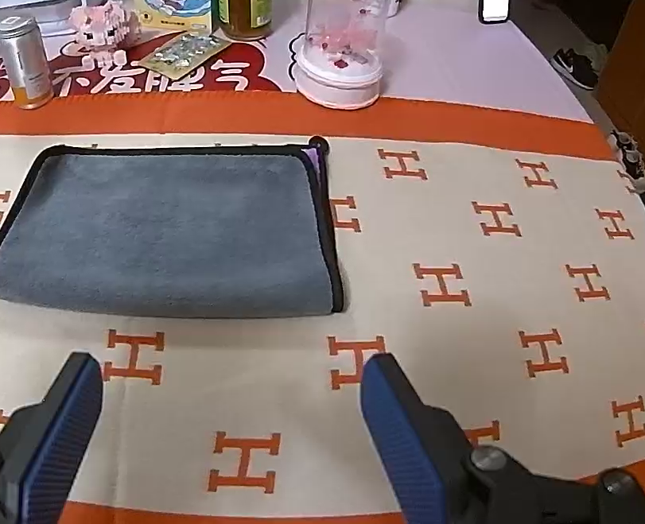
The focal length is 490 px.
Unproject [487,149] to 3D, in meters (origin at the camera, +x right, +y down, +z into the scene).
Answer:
(0.202, -0.131, 0.553)

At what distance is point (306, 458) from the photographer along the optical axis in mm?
330

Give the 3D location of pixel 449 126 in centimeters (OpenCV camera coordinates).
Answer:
(15.9, -16.0, 56.5)

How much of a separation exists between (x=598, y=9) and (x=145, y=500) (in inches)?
129.15

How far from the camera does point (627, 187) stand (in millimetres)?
561

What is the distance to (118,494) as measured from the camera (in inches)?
11.42

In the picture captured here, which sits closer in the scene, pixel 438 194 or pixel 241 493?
pixel 241 493

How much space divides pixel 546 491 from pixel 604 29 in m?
3.217

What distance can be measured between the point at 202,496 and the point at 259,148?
0.331 metres

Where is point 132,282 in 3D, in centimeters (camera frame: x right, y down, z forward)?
(-15.0, 1.8, 36.5)

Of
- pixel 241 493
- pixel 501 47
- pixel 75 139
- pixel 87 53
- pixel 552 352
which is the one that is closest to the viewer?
pixel 241 493

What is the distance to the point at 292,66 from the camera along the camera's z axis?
1.968 ft

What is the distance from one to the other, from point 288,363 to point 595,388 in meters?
0.285

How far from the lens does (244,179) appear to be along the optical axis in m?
0.456

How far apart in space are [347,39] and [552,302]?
0.351m

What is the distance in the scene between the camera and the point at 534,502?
8.0 centimetres

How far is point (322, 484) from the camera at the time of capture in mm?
320

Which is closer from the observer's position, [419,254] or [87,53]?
[419,254]

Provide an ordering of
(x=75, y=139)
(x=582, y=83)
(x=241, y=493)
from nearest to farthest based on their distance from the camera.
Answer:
(x=241, y=493), (x=75, y=139), (x=582, y=83)

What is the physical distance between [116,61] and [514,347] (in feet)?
1.877

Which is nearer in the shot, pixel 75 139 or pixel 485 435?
pixel 485 435

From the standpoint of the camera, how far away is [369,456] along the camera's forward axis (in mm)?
337

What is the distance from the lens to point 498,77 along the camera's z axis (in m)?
0.659
